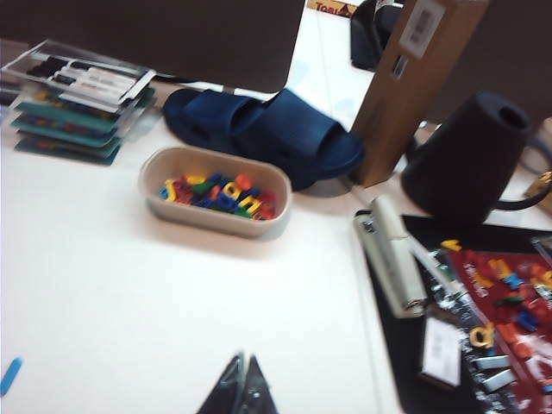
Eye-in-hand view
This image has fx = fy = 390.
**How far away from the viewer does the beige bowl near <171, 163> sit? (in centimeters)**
~53.8 cm

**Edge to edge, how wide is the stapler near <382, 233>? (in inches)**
~2.1 in

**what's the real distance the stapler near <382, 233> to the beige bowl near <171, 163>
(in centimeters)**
~29.9 cm

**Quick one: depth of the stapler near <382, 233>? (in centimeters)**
~51.3 cm

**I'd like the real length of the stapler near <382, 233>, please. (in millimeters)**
~152 mm

